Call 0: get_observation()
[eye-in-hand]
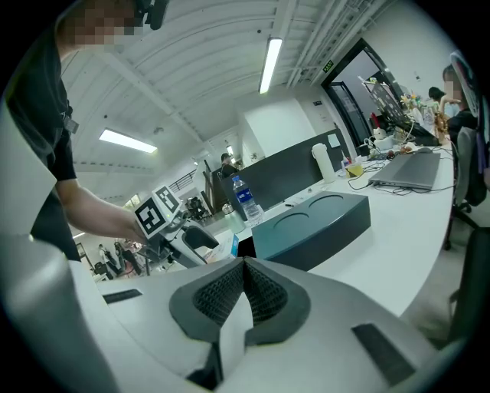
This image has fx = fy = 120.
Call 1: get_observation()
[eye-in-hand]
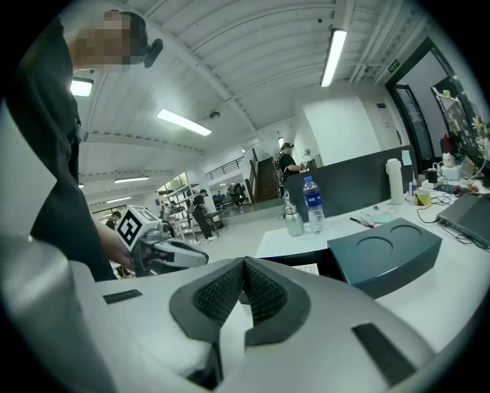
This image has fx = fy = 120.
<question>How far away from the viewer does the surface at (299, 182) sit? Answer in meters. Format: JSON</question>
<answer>{"value_m": 0.48}</answer>
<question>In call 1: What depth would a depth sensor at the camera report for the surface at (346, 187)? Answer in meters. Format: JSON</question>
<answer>{"value_m": 0.43}</answer>
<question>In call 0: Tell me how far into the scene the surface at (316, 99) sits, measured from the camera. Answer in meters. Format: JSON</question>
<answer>{"value_m": 2.29}</answer>
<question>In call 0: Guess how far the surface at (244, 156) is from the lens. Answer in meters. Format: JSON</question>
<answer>{"value_m": 3.73}</answer>
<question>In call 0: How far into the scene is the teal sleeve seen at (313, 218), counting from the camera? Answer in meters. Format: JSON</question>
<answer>{"value_m": 0.21}</answer>
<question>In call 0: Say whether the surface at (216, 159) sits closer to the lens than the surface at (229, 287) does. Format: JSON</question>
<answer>{"value": false}</answer>
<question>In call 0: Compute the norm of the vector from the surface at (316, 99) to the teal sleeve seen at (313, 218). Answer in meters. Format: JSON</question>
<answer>{"value_m": 3.81}</answer>
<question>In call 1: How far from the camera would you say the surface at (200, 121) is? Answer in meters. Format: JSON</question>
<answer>{"value_m": 2.33}</answer>
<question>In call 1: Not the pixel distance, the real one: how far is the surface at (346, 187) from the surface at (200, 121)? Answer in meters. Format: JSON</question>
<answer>{"value_m": 2.97}</answer>
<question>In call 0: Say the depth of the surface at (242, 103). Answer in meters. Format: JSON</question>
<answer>{"value_m": 2.23}</answer>
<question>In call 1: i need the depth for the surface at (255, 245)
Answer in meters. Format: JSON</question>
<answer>{"value_m": 2.12}</answer>
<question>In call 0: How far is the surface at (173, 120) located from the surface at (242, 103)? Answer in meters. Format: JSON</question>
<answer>{"value_m": 1.57}</answer>
